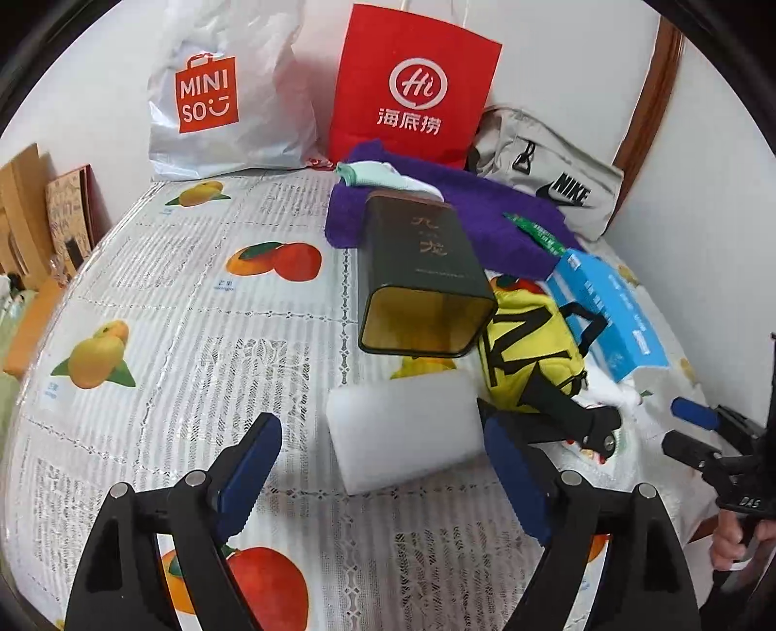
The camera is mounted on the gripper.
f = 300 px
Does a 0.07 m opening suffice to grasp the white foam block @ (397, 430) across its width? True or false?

True

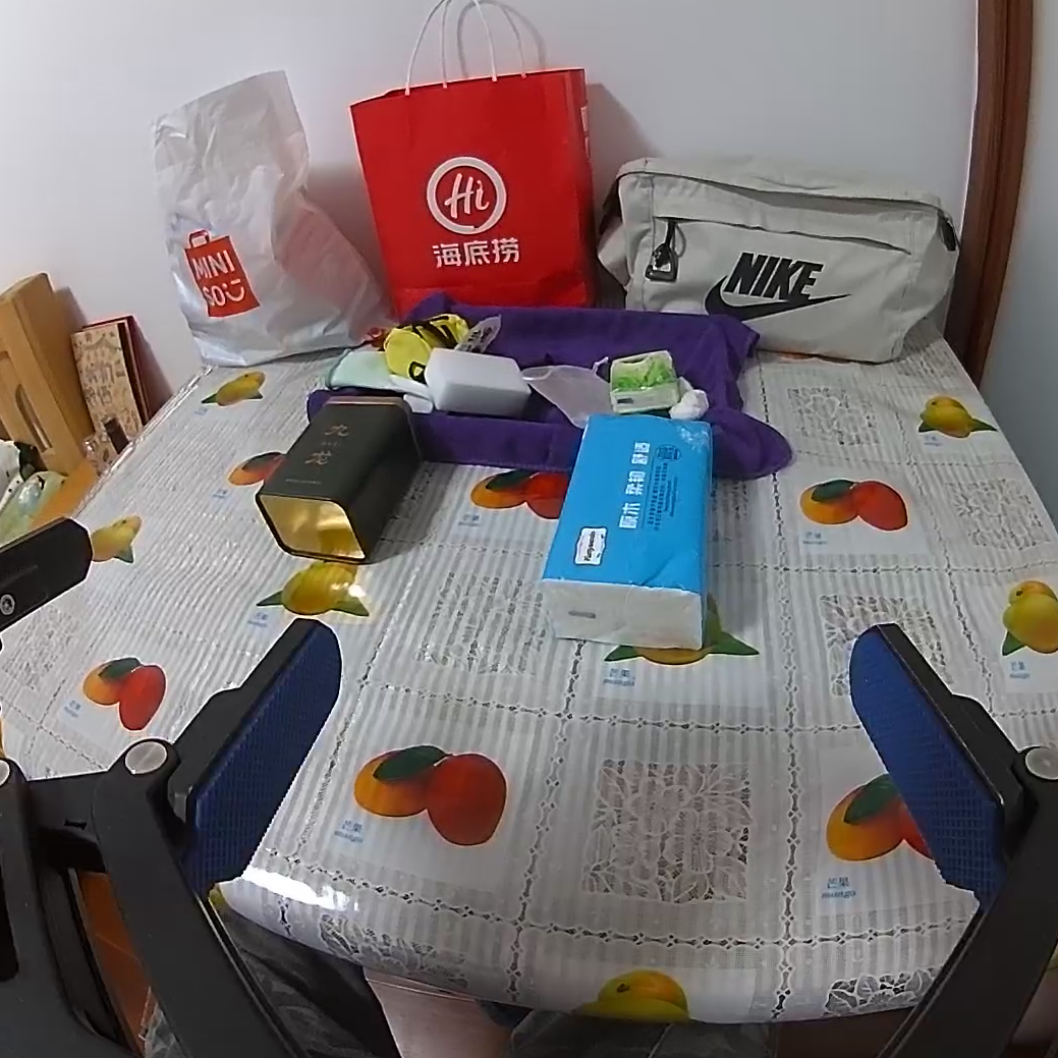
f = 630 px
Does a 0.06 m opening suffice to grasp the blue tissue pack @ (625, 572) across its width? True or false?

False

